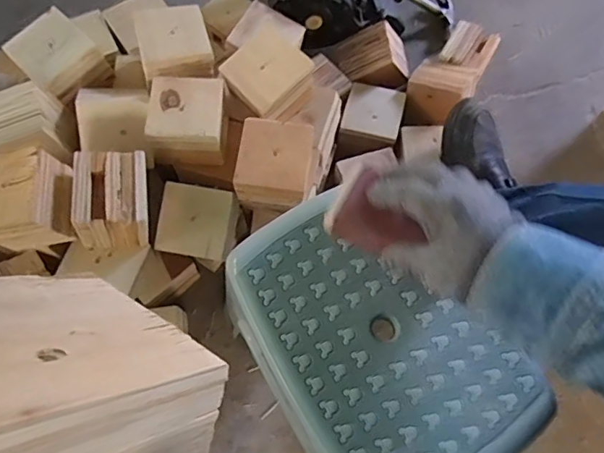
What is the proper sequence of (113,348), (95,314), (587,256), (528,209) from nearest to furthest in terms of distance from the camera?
1. (113,348)
2. (95,314)
3. (587,256)
4. (528,209)

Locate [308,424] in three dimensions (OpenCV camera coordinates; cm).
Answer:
(0.6, 18.1, 47.2)

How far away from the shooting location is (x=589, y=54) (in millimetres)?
1087

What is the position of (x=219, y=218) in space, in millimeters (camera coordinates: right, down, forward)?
(-111, -10, 690)

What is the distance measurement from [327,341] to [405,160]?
43.0cm

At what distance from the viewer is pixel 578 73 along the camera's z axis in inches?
41.16

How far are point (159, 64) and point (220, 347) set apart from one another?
43.8 centimetres

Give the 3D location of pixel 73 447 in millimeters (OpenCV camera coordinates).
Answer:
(-63, 61, 140)

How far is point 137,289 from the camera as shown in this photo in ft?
2.42

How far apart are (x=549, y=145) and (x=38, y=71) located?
846 mm

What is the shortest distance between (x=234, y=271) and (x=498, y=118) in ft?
2.06

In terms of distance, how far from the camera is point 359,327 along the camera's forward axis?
0.50m

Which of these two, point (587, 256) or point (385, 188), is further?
point (385, 188)

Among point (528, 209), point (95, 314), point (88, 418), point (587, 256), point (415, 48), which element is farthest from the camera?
point (415, 48)

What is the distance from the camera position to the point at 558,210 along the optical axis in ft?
2.10

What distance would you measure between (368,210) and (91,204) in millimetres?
336

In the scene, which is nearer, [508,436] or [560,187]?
[508,436]

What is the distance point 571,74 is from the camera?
1.04 m

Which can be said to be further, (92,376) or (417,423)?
(417,423)

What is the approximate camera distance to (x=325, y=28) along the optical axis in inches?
35.02

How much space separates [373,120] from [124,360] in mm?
738

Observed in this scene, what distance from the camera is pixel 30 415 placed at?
0.12 m

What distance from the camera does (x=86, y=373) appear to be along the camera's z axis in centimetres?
15.2
